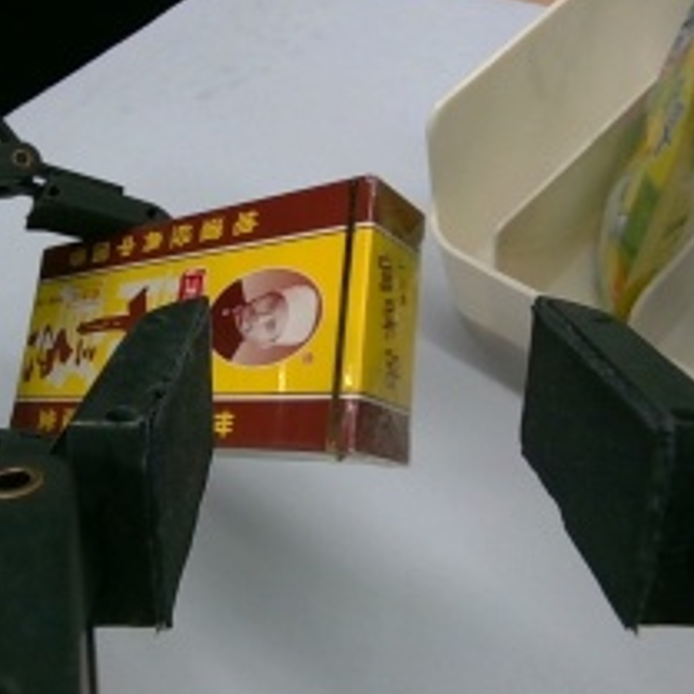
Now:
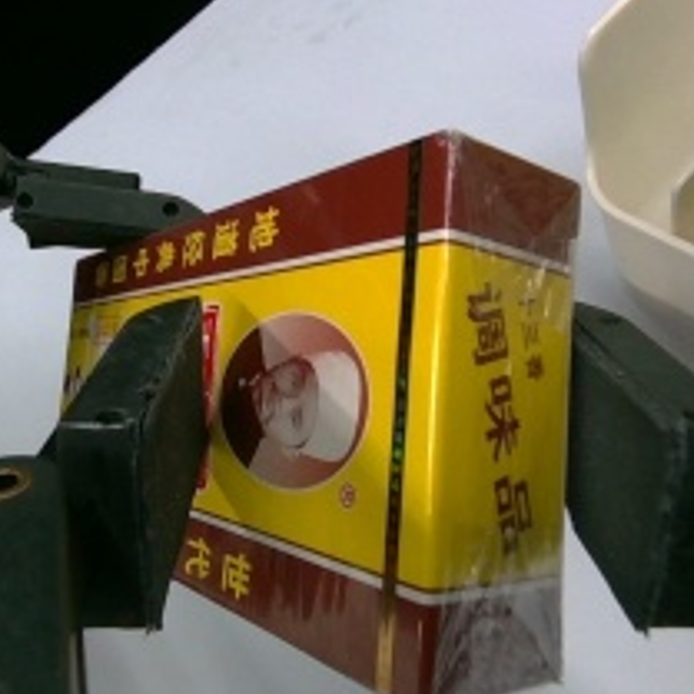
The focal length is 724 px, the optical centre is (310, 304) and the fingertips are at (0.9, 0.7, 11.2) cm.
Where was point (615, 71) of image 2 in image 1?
[454, 142]
